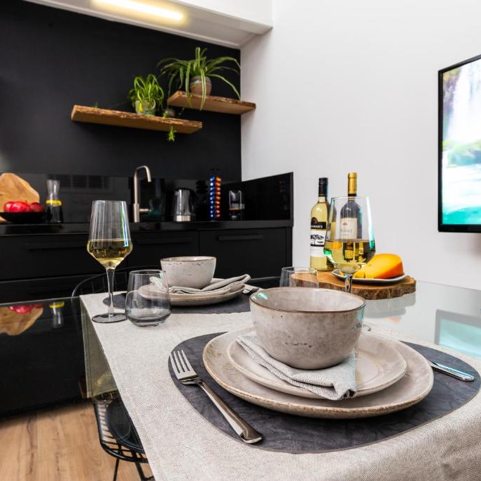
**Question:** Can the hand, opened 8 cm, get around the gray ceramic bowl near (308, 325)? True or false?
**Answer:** false

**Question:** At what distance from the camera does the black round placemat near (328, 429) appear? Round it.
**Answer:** 46 cm

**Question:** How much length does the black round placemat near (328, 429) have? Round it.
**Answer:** 30 cm

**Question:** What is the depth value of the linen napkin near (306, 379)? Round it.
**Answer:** 48 cm

